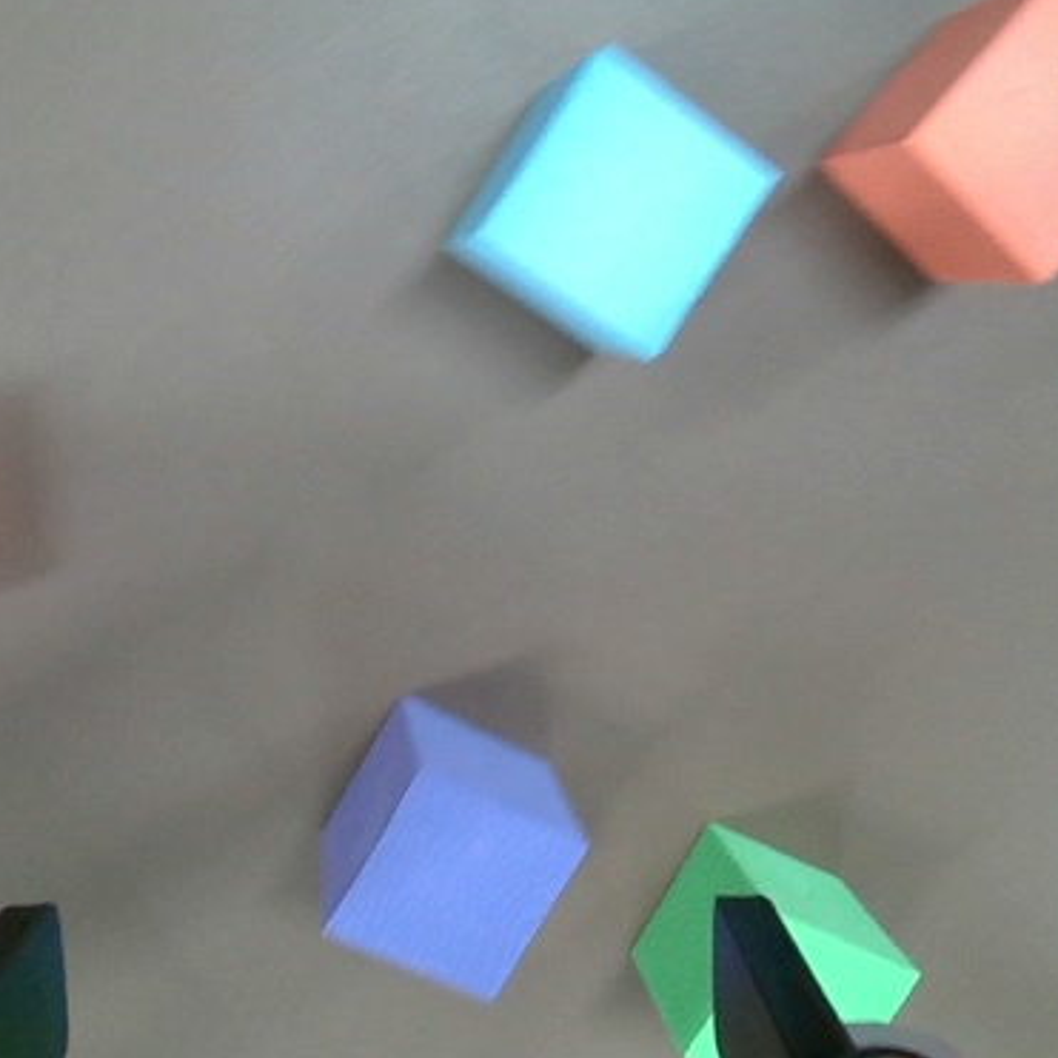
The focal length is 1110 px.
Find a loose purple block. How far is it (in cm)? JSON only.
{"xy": [449, 851], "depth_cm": 33.1}
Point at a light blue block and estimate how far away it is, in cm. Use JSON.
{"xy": [617, 198], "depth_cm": 29.4}
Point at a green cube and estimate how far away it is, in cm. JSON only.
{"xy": [682, 951], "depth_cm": 38.8}
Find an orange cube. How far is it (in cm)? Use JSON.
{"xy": [1010, 129], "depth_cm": 30.4}
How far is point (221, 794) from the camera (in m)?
0.380
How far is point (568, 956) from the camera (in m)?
0.413
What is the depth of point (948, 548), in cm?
39.5
